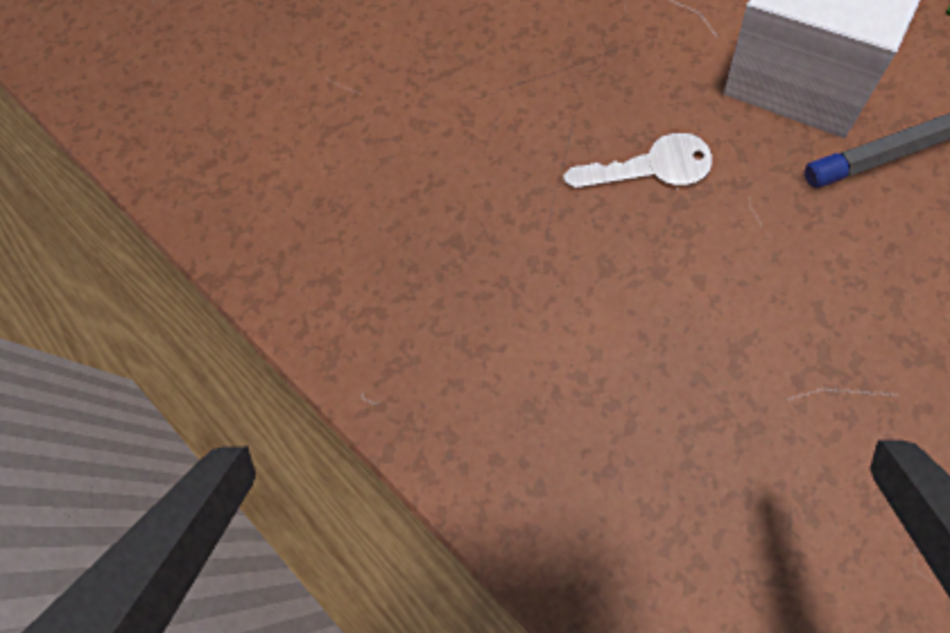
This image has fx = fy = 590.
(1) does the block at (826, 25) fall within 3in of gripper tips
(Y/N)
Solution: N
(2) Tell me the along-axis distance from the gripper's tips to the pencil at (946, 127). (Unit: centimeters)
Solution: around 11.7cm
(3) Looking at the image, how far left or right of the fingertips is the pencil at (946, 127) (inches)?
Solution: 5.0in right
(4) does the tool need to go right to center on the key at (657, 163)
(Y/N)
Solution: Y
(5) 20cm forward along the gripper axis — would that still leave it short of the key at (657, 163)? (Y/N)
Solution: N
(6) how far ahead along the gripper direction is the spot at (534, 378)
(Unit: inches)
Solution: around 2.8in
